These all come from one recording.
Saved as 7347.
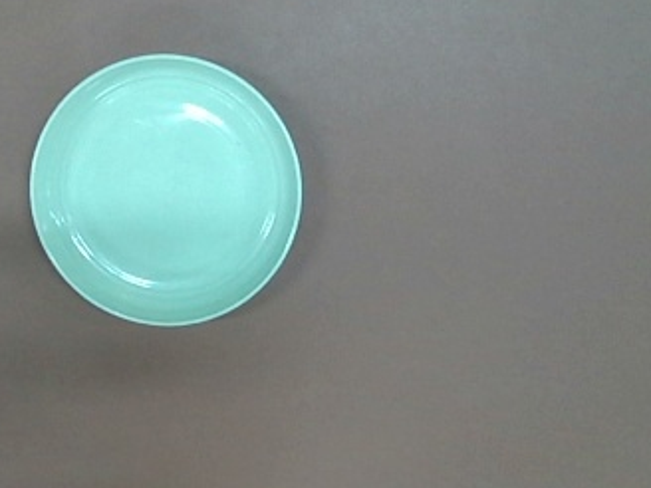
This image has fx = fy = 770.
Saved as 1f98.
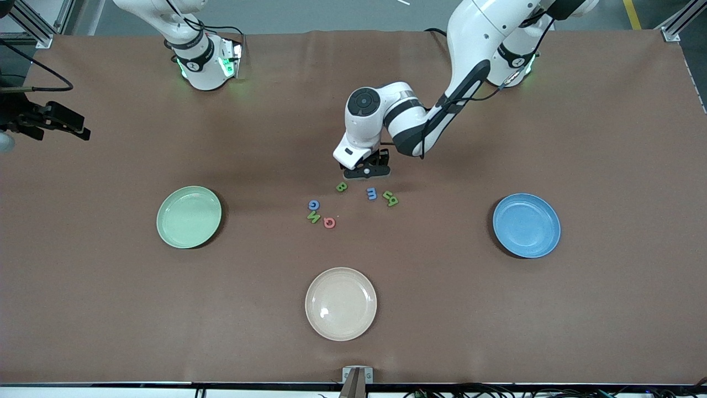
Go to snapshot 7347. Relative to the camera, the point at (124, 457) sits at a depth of 60.8 centimetres.
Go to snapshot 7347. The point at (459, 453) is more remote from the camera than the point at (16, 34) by 9.1 centimetres.
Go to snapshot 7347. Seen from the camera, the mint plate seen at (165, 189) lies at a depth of 57.2 centimetres.
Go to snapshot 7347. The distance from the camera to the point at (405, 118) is 58.4 centimetres.
